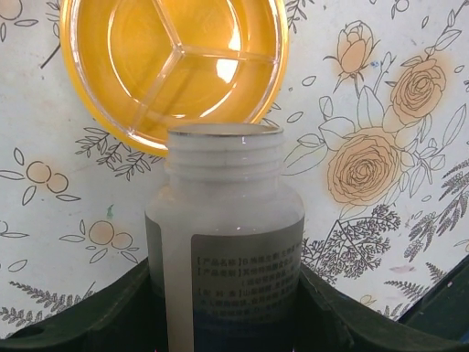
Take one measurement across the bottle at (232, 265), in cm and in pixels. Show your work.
Real size ≈ 4.6 cm
Opposite edges: (149, 265), (299, 265)
Apparent size = 299 - 149 = 150 px
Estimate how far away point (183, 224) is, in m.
0.095
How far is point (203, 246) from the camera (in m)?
0.094
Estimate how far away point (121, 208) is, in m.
0.158
